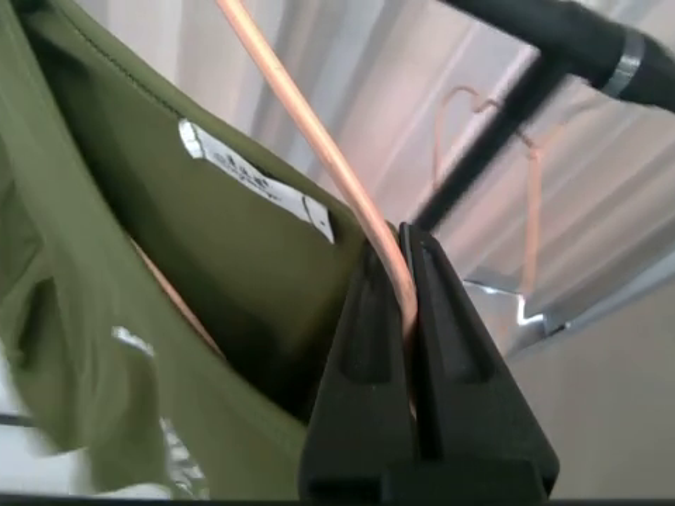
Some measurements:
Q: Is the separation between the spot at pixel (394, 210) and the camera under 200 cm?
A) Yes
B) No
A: A
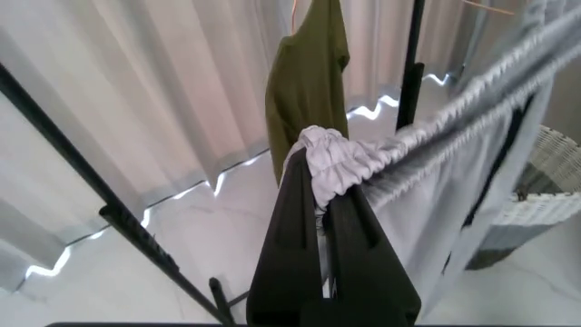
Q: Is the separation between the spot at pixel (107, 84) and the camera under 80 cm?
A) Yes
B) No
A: B
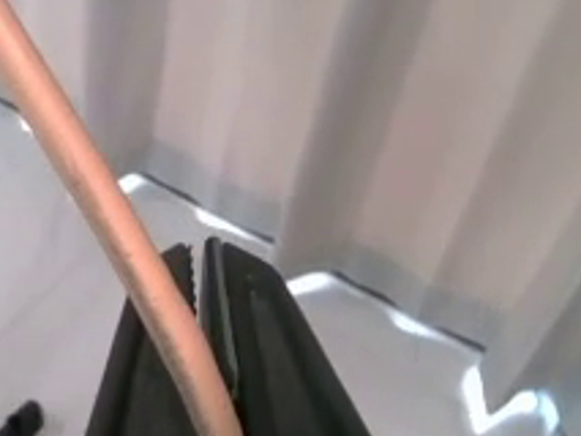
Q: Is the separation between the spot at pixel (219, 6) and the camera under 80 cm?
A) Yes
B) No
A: B
